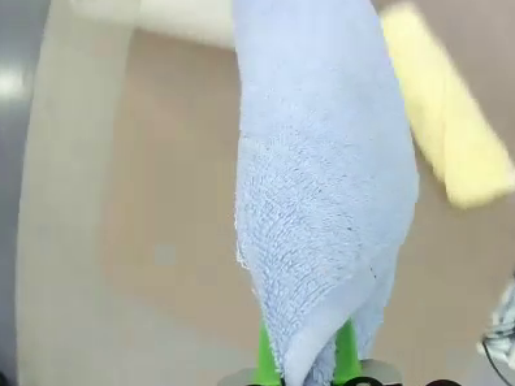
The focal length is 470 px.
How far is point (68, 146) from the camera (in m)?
1.83
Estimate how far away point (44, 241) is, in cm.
199.2
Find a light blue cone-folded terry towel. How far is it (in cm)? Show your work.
Location: (324, 151)
Edges: (235, 208), (414, 207)
Apparent size = sqrt((414 - 235)^2 + (208 - 207)^2) = 179 px
Actual size ≈ 5.9 cm
Depth = focal length * actual size / apparent size = 470 * 5.9 / 179 = 15.5 cm
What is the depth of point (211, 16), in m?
0.59
